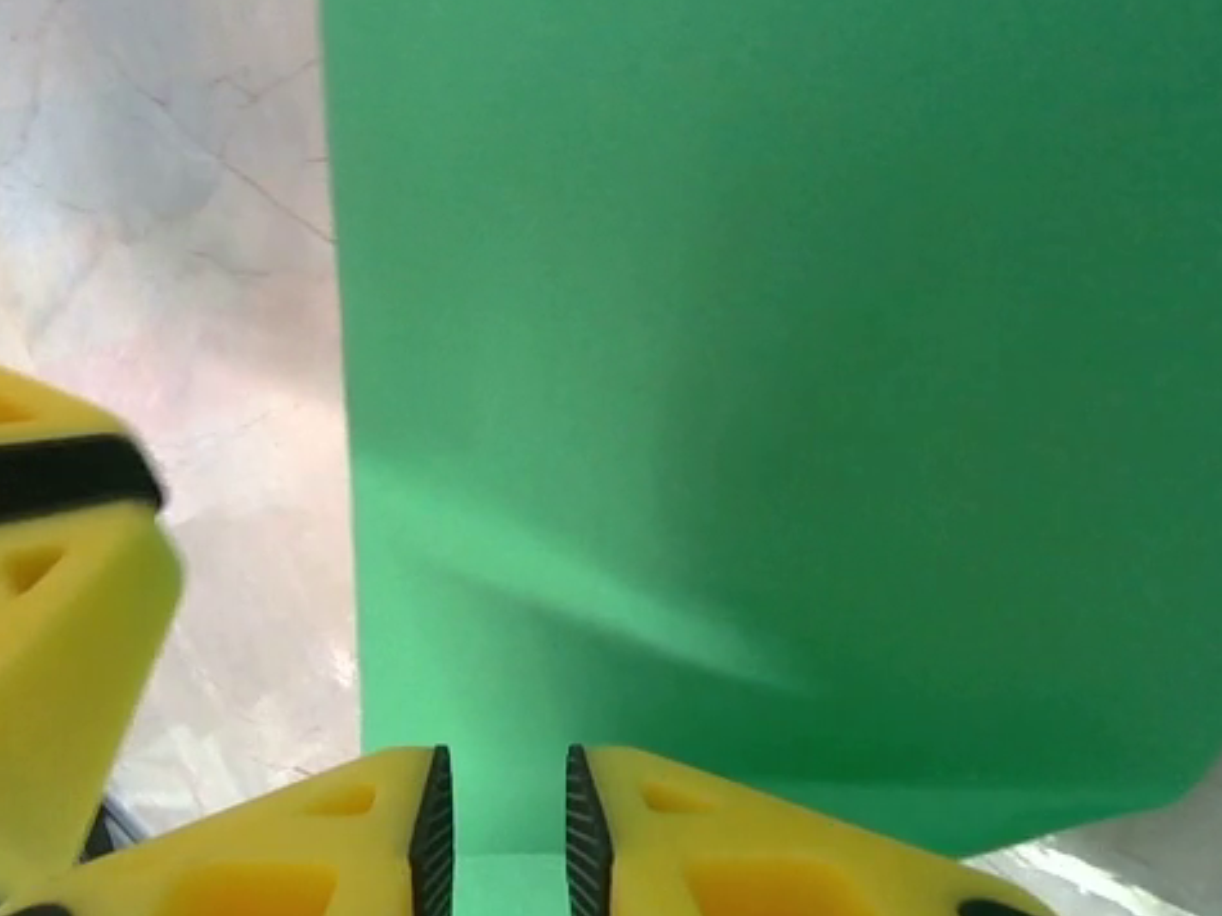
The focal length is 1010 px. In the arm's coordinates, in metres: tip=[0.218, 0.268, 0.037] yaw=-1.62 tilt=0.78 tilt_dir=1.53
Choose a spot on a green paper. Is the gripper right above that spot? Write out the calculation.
Green paper: at (832, 165)
Going straight down, the gripper lands at: (682, 655)
Gap right in the image ≈ 0.009 m
Gap up in the image ≈ 0.055 m
Image right, in the arm's axes = (cos(yaw), sin(yaw)) = (cos(-1.62), sin(-1.62)) = (-0.049, -0.999)
Image up, in the arm's axes = (-sin(yaw), cos(yaw)) = (0.999, -0.049)
Move = gap right × image right + gap up × image up = 0.009 × (-0.049, -0.999) + 0.055 × (0.999, -0.049) = (0.055, -0.012) m
New position = tip + move = (0.218, 0.268) + (0.055, -0.012) = (0.273, 0.256) m
Length of the move = √(0.055² + (-0.012)²) = 0.056 m
Lined up (within 0.02 m)? 0.056 ≥ 0.02, so no
